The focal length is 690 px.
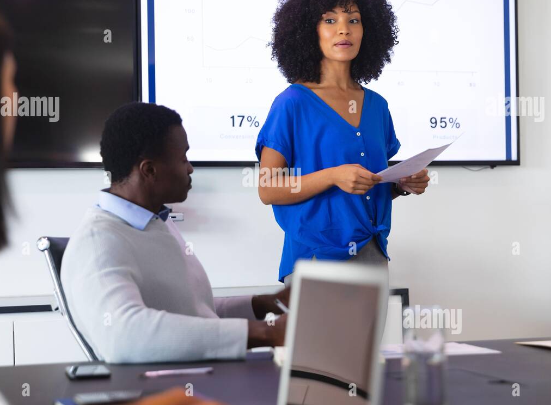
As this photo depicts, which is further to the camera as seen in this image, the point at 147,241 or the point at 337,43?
the point at 337,43

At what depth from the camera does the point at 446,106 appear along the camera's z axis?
10.8 ft

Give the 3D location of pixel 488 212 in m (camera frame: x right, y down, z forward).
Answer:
(1.05, 0.05, 3.40)

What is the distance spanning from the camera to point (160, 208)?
160cm

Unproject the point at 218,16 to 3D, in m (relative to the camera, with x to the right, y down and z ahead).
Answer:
(-0.25, -0.82, 3.01)

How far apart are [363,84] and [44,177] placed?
1.43 meters

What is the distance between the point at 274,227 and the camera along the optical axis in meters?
3.12

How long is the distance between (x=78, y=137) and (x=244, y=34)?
2.80ft

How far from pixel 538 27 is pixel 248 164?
5.53ft

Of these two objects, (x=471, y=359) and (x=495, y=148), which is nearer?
(x=471, y=359)

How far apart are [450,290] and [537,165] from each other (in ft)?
2.56

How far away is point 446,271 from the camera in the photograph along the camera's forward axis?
3354 mm

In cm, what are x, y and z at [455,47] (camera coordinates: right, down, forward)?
(87, -75, 332)

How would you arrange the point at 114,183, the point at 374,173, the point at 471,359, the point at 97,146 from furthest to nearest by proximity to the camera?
the point at 97,146, the point at 374,173, the point at 114,183, the point at 471,359

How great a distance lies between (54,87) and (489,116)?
202cm

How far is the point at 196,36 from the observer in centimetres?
299

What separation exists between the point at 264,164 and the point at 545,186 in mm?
2057

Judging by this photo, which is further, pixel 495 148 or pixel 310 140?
pixel 495 148

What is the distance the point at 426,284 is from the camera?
331 cm

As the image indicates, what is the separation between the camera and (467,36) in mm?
3342

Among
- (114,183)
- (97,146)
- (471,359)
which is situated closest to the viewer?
(471,359)

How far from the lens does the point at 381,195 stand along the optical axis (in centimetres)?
204

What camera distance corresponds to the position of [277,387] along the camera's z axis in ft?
3.42
